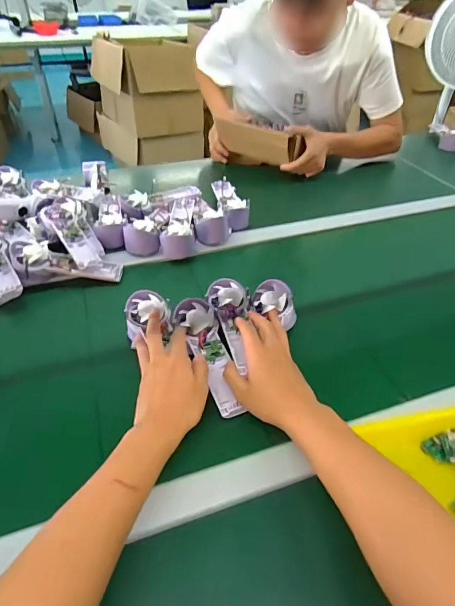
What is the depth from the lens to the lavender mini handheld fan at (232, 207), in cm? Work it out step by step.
Edge pixels: (219, 180), (246, 229)
Real span across the view ≈ 12.0 cm
Span in pixels = √((246 - 219)² + (229 - 180)²) = 56 px
Focal length ≈ 390 px
Depth = focal length × real span / span in pixels = 390 × 12.0 / 56 = 83.6 cm
